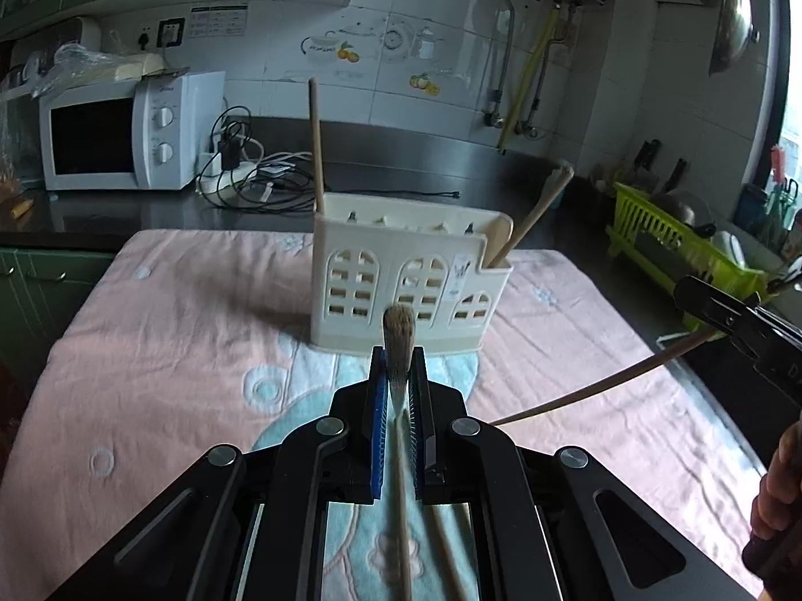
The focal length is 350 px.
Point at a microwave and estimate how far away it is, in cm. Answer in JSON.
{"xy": [142, 133], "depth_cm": 51.5}
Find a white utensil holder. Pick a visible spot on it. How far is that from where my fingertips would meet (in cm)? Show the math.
Where the fingertips would meet: pixel (400, 360), depth ≈ 13.1 cm
White utensil holder: pixel (424, 256), depth ≈ 29.9 cm
Forward = object depth − fingertip depth = 29.9 − 13.1 = 16.8 cm
Right of the fingertips ≈ 2.0 cm
Down from the fingertips ≈ -4.5 cm
Distance = √(forward² + right² + down²) = √(16.8² + 2.0² + (-4.5)²) = 17.5 cm
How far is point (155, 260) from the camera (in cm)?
39.9
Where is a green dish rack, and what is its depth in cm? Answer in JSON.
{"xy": [635, 215], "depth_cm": 70.9}
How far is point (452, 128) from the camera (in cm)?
105.0
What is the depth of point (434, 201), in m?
0.850
